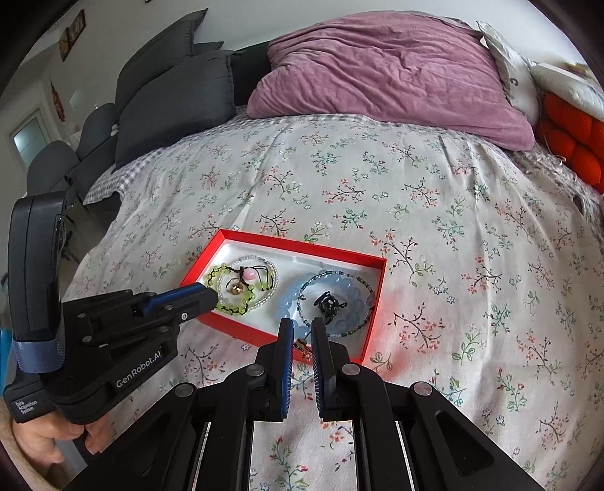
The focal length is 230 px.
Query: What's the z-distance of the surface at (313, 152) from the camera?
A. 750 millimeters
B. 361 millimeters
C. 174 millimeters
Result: B.
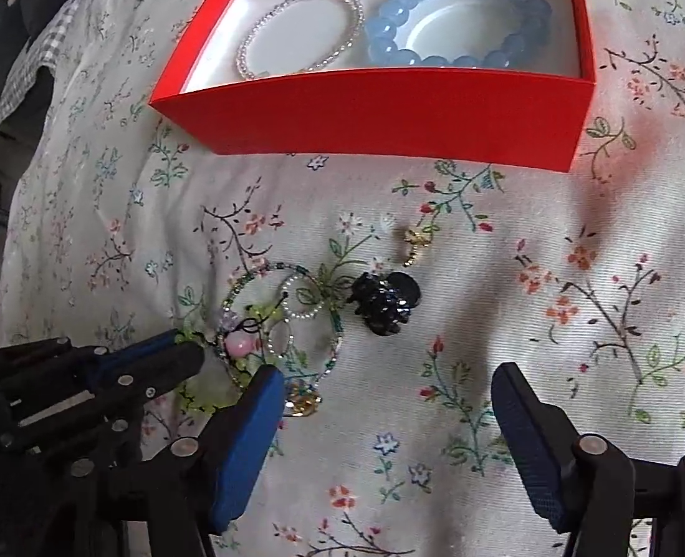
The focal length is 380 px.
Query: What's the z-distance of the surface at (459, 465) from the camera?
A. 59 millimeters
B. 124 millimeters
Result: B.
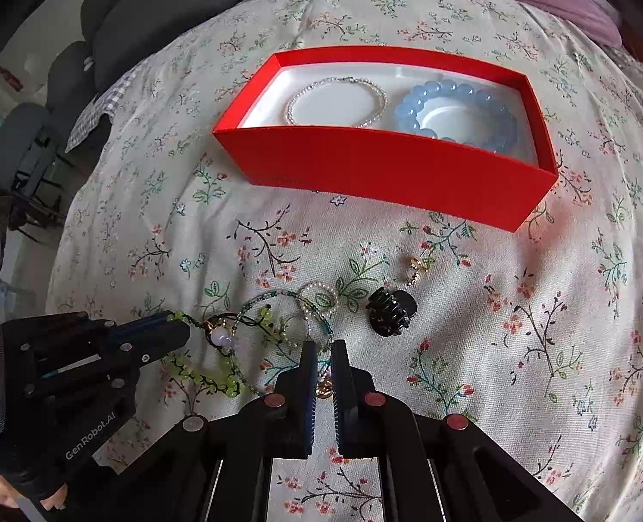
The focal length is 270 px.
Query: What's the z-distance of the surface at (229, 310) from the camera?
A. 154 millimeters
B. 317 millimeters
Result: A.
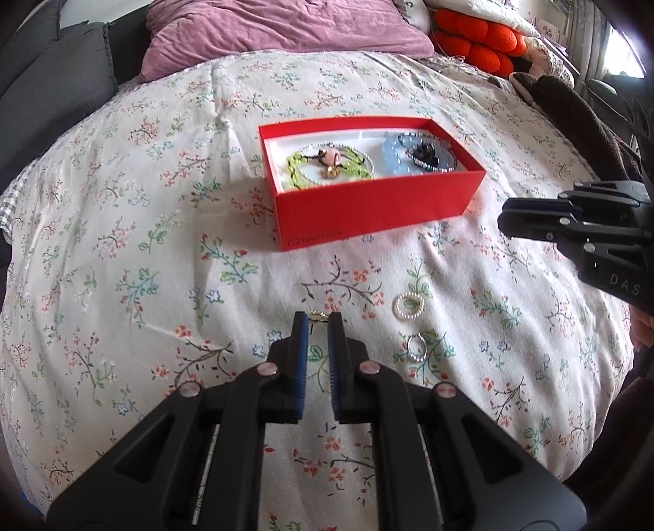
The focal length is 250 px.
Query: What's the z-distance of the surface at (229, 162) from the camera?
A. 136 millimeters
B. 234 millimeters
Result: B.
